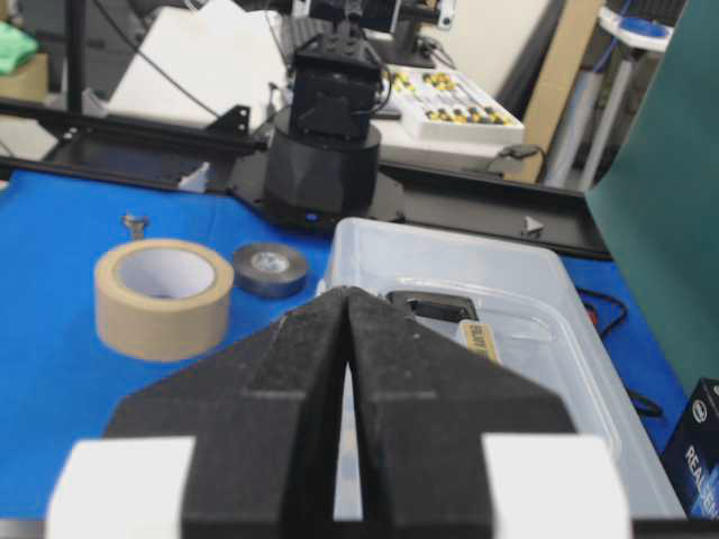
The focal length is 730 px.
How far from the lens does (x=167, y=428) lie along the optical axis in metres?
0.080

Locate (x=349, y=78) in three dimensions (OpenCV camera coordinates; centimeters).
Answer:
(-0.5, -18.8, 68.1)

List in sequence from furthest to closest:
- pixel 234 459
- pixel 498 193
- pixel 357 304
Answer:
1. pixel 498 193
2. pixel 357 304
3. pixel 234 459

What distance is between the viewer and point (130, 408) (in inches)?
3.39

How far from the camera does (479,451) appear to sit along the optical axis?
0.078 metres

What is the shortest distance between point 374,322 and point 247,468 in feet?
0.169

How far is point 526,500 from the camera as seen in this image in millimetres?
70

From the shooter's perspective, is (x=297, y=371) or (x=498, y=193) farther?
(x=498, y=193)

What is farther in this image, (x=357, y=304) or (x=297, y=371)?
(x=357, y=304)

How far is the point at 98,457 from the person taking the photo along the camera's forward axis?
7.4 cm

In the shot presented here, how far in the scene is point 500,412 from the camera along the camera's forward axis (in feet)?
0.273

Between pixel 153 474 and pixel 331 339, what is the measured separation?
0.165ft

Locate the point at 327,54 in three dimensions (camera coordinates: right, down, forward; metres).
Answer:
(-0.025, -0.204, 0.661)

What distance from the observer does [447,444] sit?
0.079m

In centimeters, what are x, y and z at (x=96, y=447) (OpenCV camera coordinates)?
(-2.6, 1.7, 7.4)

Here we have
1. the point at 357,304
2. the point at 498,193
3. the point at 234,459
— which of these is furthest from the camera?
the point at 498,193

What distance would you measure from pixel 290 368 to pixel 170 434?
0.079ft

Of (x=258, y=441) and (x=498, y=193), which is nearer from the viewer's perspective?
(x=258, y=441)

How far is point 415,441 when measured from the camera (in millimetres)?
79

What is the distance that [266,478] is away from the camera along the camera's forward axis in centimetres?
7.3

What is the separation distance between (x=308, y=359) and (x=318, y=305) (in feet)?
0.113

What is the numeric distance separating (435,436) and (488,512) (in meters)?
0.012
